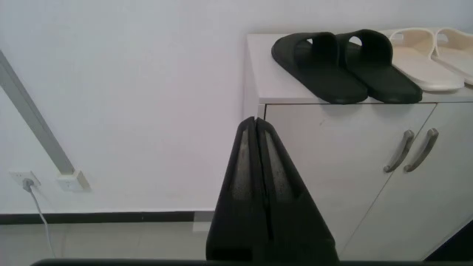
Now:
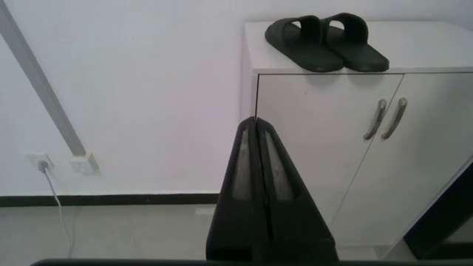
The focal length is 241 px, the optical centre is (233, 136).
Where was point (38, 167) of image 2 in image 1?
[22, 185]
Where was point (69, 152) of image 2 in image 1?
[56, 170]
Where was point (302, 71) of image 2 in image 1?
[318, 100]
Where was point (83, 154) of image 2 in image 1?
[72, 172]
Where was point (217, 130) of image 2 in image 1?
[216, 148]
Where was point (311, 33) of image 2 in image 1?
[326, 52]
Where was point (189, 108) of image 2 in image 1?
[186, 125]
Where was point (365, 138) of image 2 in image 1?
[386, 171]
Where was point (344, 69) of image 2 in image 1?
[367, 99]
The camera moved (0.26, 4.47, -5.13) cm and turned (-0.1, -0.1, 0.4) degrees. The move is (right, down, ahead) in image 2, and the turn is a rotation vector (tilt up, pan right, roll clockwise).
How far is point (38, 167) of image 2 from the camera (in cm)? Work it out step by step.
Same point in image 1: (22, 185)
Lens distortion: small
Corrected for the turn = (22, 185) rotated by (0.1, 0.1, -0.4) degrees = (23, 186)
Shift in y = 186 - 167 = 19 px
Pixels from centre = 186 - 136 = 50 px
Depth = (focal length · move down - pixels from centre · move ahead) / shift = (241 · 4.47 - 50 · (-5.13)) / 19 = (1077.27 - (-256.5)) / 19 = 1333.77 / 19 = 70.2 cm
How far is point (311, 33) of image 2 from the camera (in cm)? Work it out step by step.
Same point in image 1: (326, 52)
Lens distortion: small
Corrected for the turn = (326, 52) rotated by (0.1, 0.1, -0.4) degrees = (326, 51)
Shift in y = 51 - 33 = 18 px
Pixels from centre = 51 - 136 = -85 px
Depth = (focal length · move down - pixels from centre · move ahead) / shift = (241 · 4.47 - (-85) · (-5.13)) / 18 = (1077.27 - 436.05) / 18 = 641.22 / 18 = 35.6 cm
